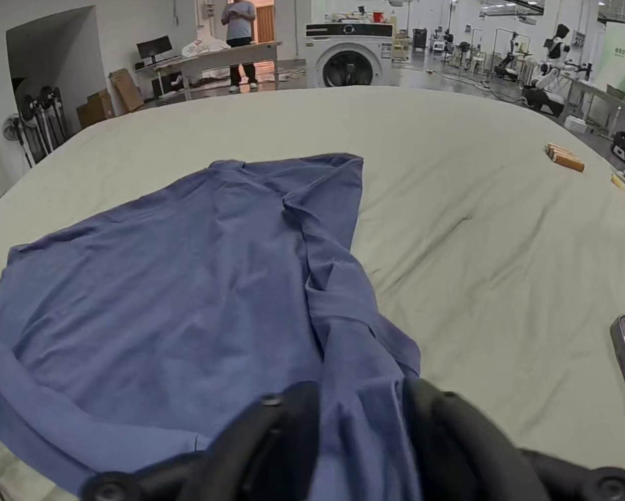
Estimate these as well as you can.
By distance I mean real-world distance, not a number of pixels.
the spot at pixel (519, 119) / the spot at pixel (206, 282) distance: 89.0 cm
the spot at pixel (206, 282) z distance from camera: 25.3 cm
farther of the spot at pixel (519, 119) and the spot at pixel (264, 137): the spot at pixel (519, 119)
the spot at pixel (251, 282) camera depth: 24.7 cm
lens-to-spot at pixel (293, 65) distance: 560.6 cm
the spot at pixel (502, 96) depth from viewpoint: 372.7 cm
measured distance the spot at pixel (264, 137) to the spot at pixel (502, 96): 524.8 cm
